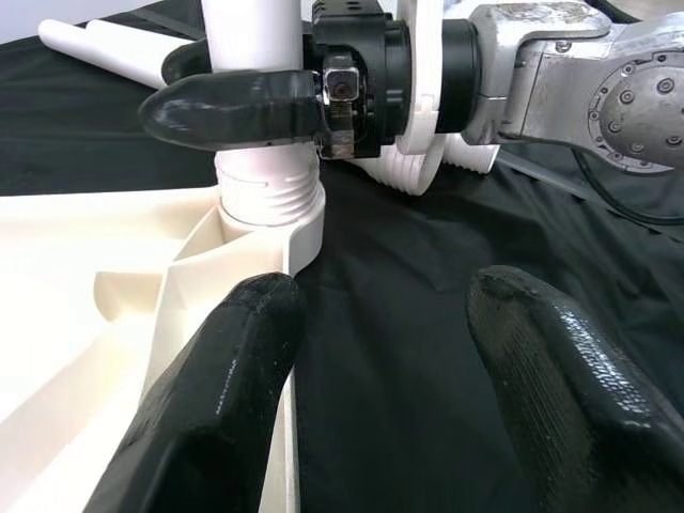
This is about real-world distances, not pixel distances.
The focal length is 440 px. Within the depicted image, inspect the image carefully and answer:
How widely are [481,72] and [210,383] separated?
166mm

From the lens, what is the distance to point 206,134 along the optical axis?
155mm

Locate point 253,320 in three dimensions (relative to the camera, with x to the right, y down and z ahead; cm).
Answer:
(-1.5, 1.1, 7.3)

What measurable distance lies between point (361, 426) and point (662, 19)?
0.204 m

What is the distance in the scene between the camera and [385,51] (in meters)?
0.166

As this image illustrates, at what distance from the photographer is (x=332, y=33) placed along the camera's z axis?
0.539 feet

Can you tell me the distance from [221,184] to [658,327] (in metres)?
0.259

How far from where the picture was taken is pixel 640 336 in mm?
249

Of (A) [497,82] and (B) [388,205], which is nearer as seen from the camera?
(A) [497,82]

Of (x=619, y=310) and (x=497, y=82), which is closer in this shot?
(x=497, y=82)

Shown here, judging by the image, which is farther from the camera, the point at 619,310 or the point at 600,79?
the point at 619,310

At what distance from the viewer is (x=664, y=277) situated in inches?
10.84

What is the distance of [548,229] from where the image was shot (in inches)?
11.62

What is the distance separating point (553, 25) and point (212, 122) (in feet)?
0.440

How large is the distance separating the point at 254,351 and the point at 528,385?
0.044 metres

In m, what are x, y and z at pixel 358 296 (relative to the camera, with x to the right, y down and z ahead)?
(0.007, 0.023, 0.253)

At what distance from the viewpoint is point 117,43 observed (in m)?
0.359

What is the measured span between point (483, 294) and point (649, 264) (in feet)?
0.855

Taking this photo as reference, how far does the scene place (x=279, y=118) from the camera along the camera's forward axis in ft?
0.523

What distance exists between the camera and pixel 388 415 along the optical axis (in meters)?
0.203

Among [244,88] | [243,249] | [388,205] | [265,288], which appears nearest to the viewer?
[265,288]

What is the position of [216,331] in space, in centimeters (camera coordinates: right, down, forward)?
(-2.1, 1.2, 7.0)

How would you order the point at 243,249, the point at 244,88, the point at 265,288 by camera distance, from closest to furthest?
the point at 265,288 < the point at 244,88 < the point at 243,249
